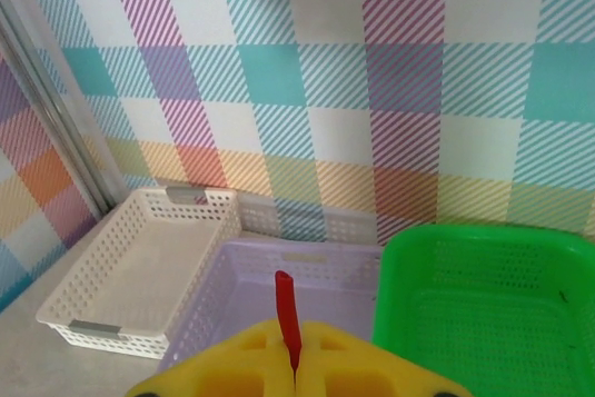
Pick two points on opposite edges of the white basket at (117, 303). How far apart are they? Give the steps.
Real span ~ 29.8 cm
Edges: (91, 347), (191, 188)
Span in pixels = sqrt((191 - 91)**2 + (347 - 188)**2) = 188 px
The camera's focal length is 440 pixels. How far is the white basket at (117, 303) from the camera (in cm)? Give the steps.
Distance from the camera = focal length * real span / span in pixels = 440 * 29.8 / 188 = 69.7 cm
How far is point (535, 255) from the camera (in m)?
0.55
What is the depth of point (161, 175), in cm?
82.6
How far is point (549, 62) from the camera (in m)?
0.44
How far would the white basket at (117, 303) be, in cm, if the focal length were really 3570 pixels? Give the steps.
Distance from the camera = focal length * real span / span in pixels = 3570 * 29.8 / 188 = 565.9 cm
